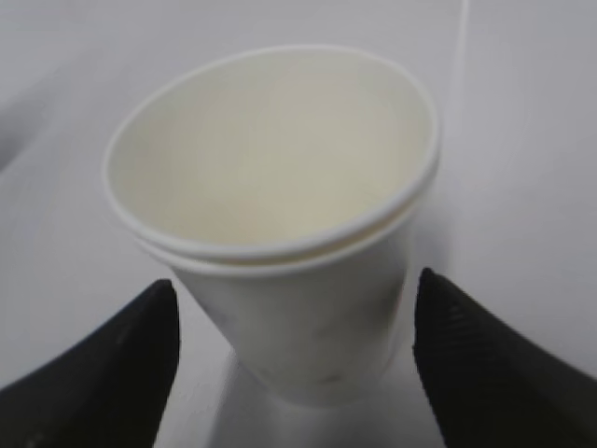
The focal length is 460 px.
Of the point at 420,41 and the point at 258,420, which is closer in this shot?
the point at 258,420

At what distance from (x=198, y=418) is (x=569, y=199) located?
0.160 m

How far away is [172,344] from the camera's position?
11.1 cm

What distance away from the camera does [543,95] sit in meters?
0.234

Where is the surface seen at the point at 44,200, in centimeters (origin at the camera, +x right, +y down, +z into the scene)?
(-13.3, -0.4, 24.0)

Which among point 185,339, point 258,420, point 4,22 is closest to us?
point 258,420

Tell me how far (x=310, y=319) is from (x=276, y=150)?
2.30 inches

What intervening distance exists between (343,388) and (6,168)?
0.783ft

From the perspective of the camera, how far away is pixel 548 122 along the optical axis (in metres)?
0.218

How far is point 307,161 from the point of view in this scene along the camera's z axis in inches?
5.53

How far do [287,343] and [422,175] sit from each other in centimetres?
12.0

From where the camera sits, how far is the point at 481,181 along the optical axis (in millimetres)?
199

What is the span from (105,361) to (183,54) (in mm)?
297

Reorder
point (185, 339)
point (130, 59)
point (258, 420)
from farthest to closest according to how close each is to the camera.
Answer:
point (130, 59), point (185, 339), point (258, 420)

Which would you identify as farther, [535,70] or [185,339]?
[535,70]

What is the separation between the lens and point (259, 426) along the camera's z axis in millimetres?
141

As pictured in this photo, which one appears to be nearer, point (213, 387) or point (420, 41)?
point (213, 387)

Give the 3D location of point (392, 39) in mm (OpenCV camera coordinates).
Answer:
(60, -110, 302)

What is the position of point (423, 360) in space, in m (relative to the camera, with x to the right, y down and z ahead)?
(0.031, 0.038, 0.115)

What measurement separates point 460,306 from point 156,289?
0.068 m

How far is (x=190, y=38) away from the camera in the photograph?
0.354m

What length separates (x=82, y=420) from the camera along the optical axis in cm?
6.8

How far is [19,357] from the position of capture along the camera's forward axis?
173mm
